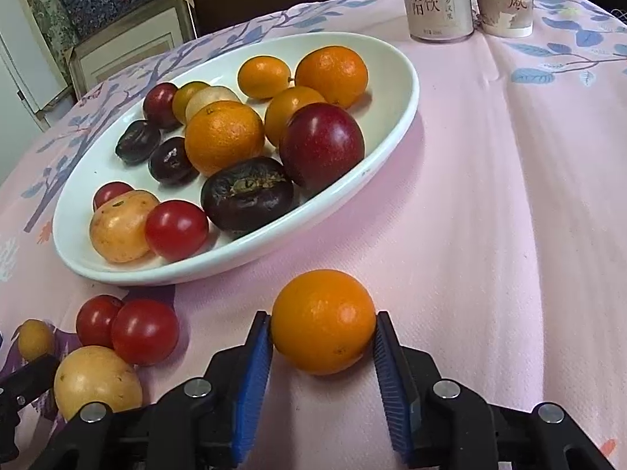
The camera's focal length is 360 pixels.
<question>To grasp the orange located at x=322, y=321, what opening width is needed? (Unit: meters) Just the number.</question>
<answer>0.033</answer>
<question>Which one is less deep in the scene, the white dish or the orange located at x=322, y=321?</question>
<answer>orange</answer>
